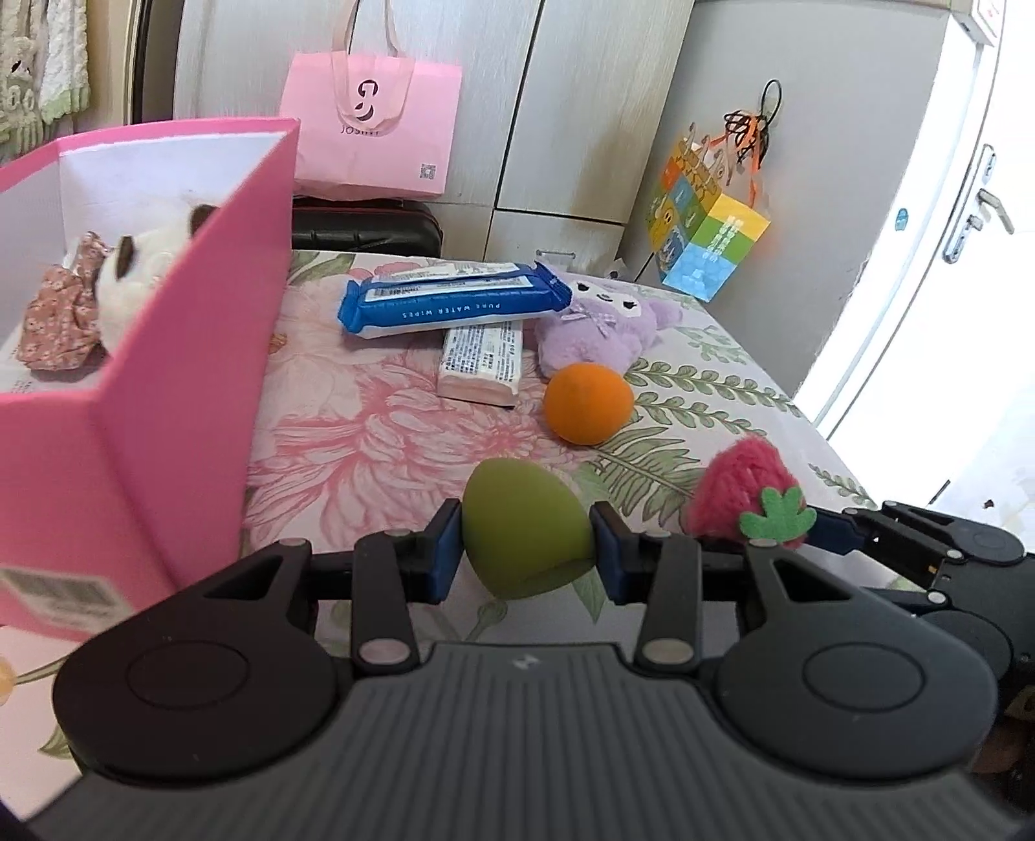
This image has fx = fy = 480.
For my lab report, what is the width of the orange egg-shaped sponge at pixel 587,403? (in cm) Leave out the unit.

4.5

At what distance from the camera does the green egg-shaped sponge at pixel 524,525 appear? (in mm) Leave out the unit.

129

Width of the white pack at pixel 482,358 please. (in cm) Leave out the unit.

4.0

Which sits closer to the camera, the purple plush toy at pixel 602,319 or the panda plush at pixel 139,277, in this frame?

panda plush

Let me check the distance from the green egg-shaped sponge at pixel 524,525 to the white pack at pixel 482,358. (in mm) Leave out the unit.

125

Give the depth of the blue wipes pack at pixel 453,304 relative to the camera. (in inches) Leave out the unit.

9.7

